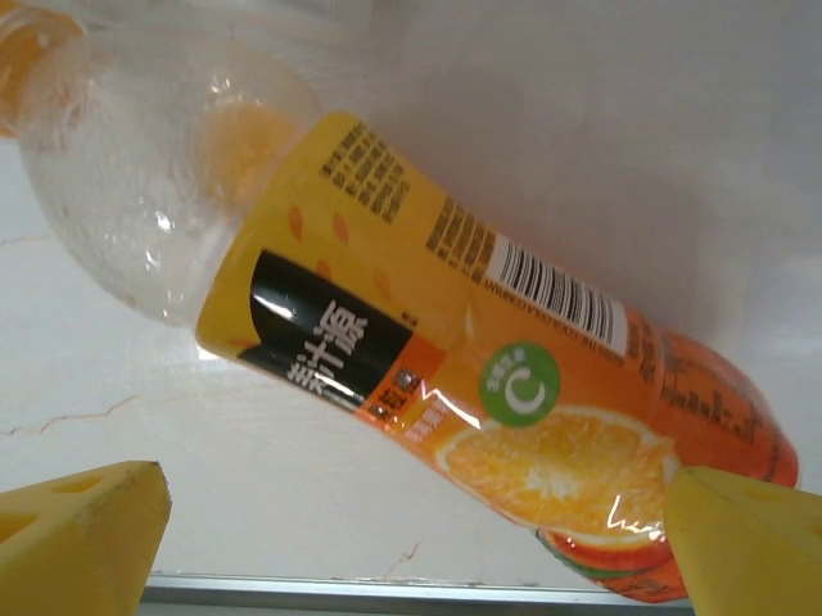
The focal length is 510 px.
How far are the tips of the gripper jaws from the orange-labelled juice bottle seen at column 488, row 372? [metres] Return JSON.
Answer:
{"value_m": 0.026}
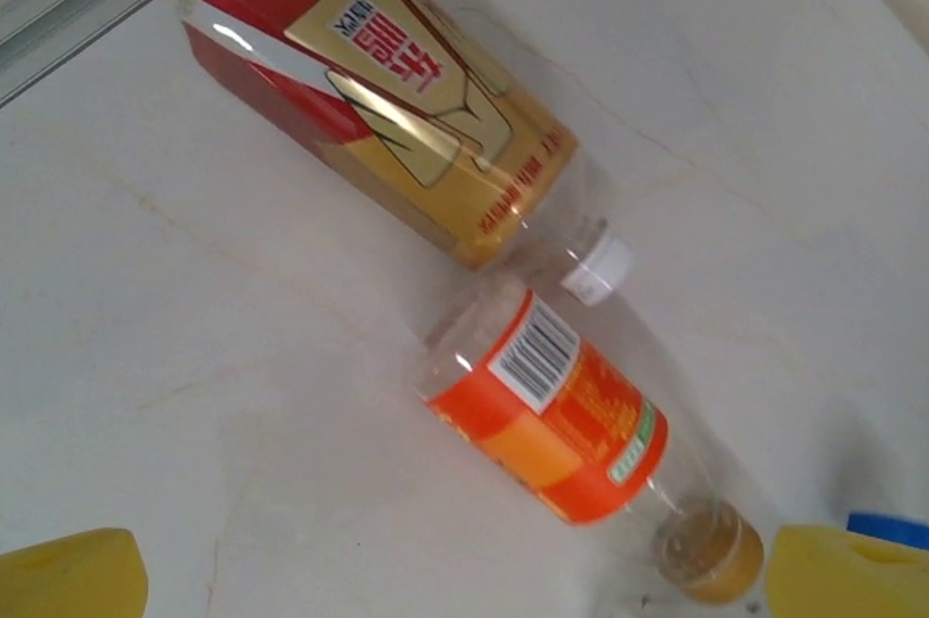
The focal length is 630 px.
How far are the tips of the gripper jaws from the orange-label bottle seen at column 563, row 422? [metres] Return JSON.
Answer:
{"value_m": 0.123}
